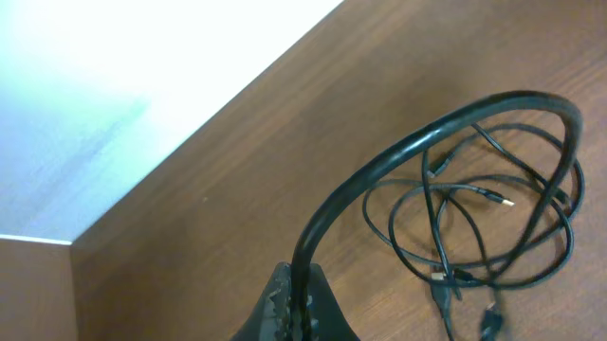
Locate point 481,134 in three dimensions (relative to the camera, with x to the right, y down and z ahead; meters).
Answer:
(0.245, -0.051, 0.423)

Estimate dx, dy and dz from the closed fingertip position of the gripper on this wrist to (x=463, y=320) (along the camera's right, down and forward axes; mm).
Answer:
(189, 143, 265)

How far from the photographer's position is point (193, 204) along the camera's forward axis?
608 millimetres

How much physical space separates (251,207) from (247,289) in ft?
0.444

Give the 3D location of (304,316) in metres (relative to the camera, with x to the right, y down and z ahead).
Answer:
(0.000, 0.031, 0.066)

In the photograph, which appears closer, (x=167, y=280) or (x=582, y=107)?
(x=582, y=107)

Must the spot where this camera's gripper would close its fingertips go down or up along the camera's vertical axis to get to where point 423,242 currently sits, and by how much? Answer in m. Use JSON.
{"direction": "down", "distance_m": 0.061}

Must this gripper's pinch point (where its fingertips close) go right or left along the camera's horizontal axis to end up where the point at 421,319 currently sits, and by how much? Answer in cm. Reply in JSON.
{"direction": "right", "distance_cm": 14.6}

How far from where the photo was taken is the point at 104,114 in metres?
0.553

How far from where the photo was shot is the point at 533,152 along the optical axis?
15.33 inches

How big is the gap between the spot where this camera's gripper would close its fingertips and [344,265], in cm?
36.5

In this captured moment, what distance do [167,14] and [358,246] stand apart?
1.528 feet

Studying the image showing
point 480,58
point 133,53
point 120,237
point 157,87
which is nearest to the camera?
point 480,58

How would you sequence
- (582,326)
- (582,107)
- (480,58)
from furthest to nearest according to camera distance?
(480,58) > (582,107) > (582,326)

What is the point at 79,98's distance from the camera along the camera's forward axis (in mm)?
514

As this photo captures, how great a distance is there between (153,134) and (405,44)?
0.516 m

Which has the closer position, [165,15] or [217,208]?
[165,15]

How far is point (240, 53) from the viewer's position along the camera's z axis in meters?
0.592

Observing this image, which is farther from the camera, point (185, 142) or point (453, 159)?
point (185, 142)

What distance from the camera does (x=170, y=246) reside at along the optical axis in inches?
23.45

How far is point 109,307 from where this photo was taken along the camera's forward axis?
60.7 cm

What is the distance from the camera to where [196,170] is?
0.638 metres

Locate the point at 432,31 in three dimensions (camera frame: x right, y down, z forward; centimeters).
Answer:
(21.5, -23.5, 51.4)

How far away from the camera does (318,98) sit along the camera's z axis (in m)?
0.568

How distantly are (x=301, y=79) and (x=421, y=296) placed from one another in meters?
0.429

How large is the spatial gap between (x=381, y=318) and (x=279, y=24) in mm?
531

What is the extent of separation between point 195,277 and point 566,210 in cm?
55.1
